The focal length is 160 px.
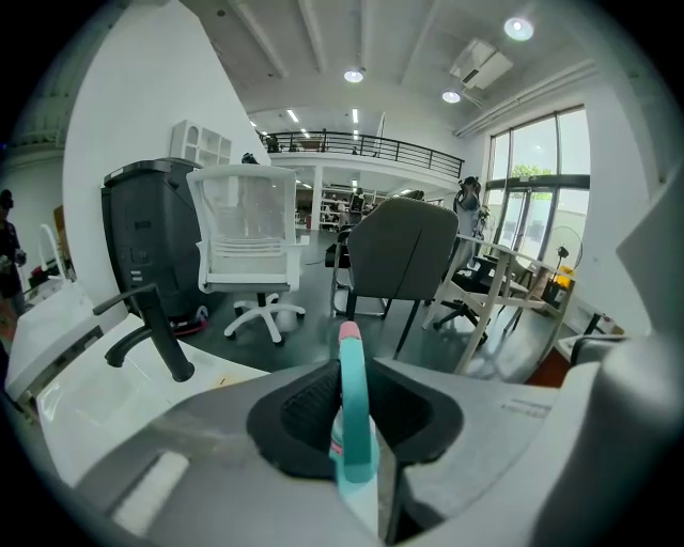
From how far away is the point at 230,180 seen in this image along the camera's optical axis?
1.541ft

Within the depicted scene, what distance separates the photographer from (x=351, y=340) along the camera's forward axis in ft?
0.362

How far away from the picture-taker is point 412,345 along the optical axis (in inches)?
38.36

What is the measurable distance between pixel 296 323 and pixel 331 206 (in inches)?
191.52

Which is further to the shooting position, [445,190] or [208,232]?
[445,190]

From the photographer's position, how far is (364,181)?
5.008m

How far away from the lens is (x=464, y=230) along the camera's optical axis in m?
1.014

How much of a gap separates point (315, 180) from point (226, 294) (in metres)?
4.574

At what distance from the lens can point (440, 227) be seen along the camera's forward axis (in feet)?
1.613

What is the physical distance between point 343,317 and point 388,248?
780mm

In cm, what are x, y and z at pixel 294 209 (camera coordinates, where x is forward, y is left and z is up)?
(61.5, 20.0, 27.2)

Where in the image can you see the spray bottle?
[353, 421]

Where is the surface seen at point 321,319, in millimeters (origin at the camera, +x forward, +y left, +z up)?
(1121, 159, -311)

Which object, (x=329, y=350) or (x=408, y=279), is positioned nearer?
(x=408, y=279)

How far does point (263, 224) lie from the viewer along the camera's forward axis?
0.622 meters

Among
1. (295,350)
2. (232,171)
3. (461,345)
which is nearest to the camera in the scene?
(232,171)

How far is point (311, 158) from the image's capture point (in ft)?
13.788

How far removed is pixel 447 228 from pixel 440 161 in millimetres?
5504
